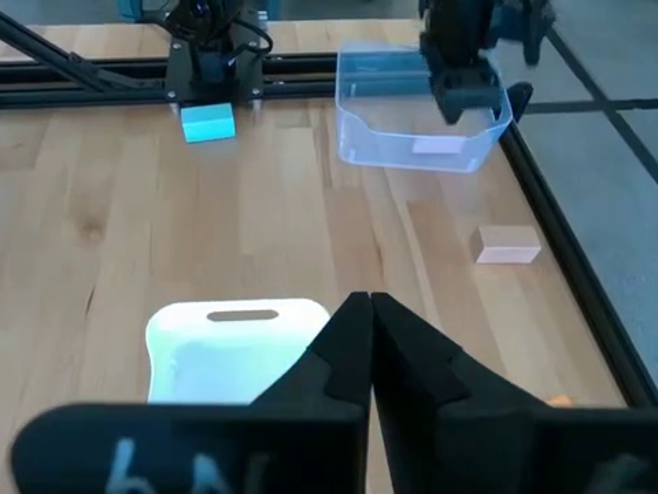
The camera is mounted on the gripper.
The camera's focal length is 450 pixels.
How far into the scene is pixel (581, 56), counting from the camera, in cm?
Its depth is about 237.8 cm.
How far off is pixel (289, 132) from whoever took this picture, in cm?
It's 57.4 cm away.
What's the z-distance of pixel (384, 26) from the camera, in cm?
Somewhere near 72.1 cm.
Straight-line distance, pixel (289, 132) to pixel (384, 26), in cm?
About 29.4 cm, straight-line.
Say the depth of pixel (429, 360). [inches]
That's 2.8 in.
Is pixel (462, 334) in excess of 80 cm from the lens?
nope
